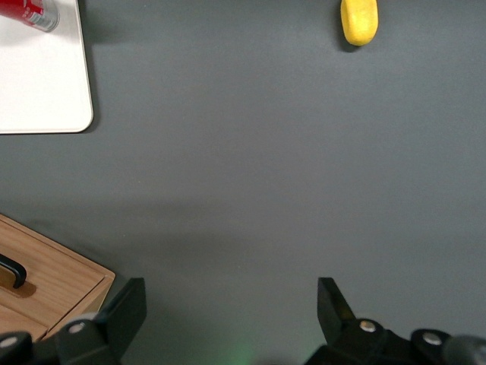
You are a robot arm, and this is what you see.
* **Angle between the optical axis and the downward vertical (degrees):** 13 degrees
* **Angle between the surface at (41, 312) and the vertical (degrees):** 1 degree
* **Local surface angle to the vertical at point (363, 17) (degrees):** 84 degrees
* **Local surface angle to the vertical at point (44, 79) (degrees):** 89 degrees
